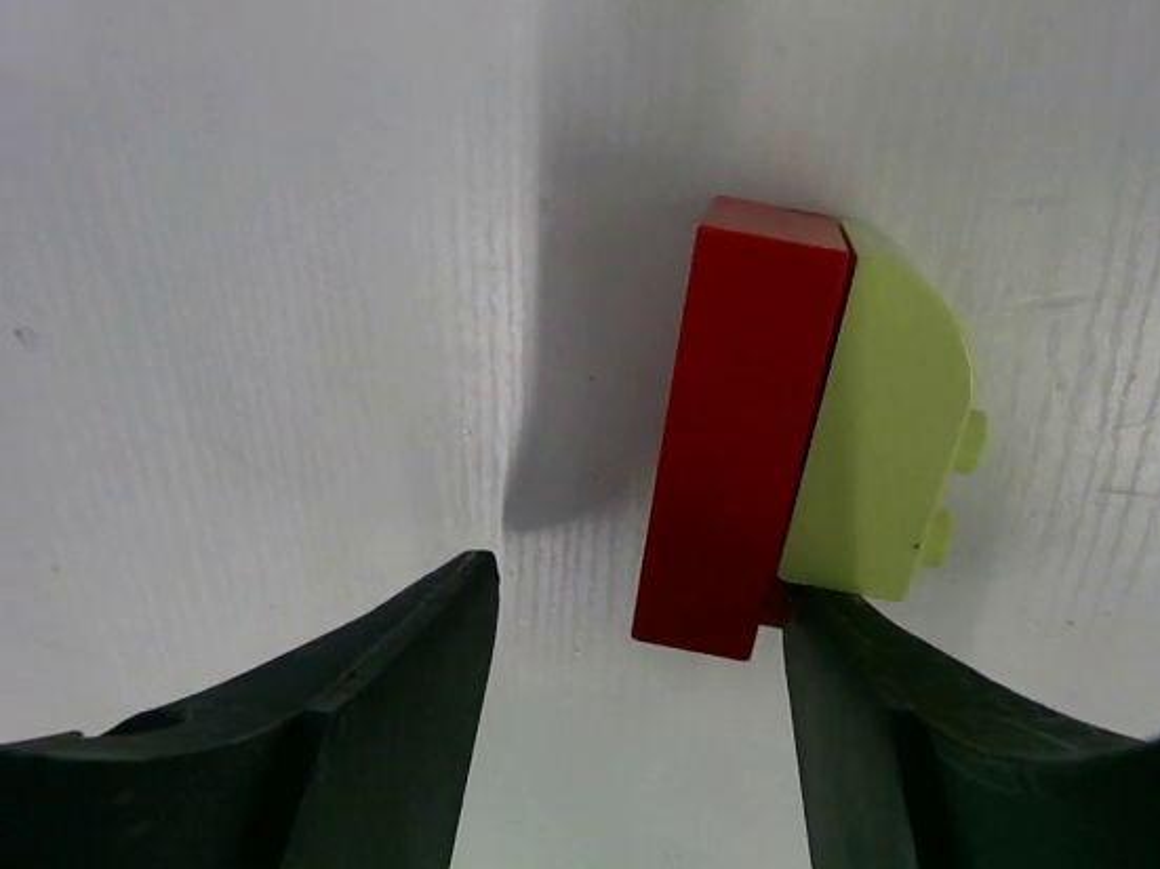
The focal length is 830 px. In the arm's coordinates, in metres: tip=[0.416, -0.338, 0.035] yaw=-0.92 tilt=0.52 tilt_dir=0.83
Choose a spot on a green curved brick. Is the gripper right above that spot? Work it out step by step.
Green curved brick: at (895, 426)
Spot straight below the gripper: (642, 553)
Offset right in the picture ≈ 0.038 m
Offset up in the picture ≈ 0.039 m
Picture right, in the arm's axes = (cos(yaw), sin(yaw)) = (cos(-0.92), sin(-0.92)) = (0.606, -0.796)
Picture up, in the arm's axes = (-sin(yaw), cos(yaw)) = (0.796, 0.606)
Move = offset right × picture right + offset up × picture up = 0.038 × (0.606, -0.796) + 0.039 × (0.796, 0.606) = (0.054, -0.007) m
Target = tip + move = (0.416, -0.338) + (0.054, -0.007) = (0.470, -0.345) m
Length of the move = √(0.054² + (-0.007)²) = 0.054 m
Lined up (within 0.02 m)? 0.054 ≥ 0.02, so no
